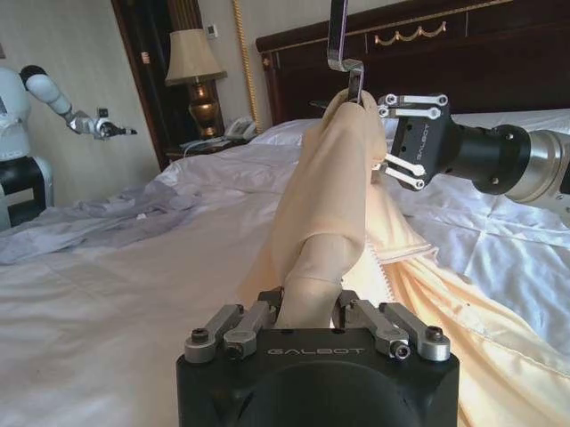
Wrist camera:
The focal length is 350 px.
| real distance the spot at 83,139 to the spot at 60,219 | 2.45 m |
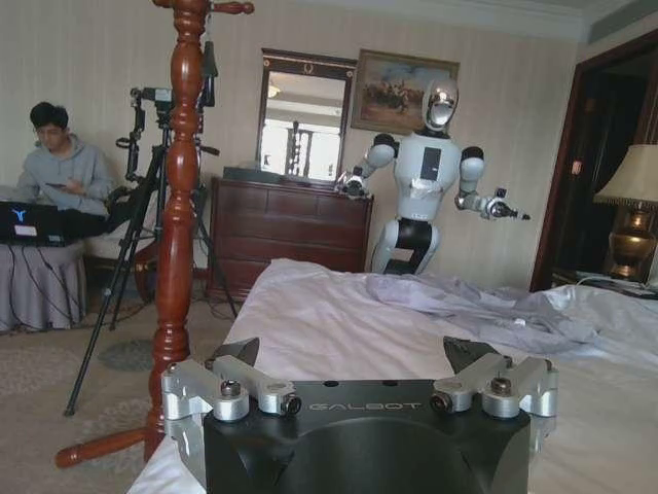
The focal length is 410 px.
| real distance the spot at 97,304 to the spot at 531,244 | 3.39 m |
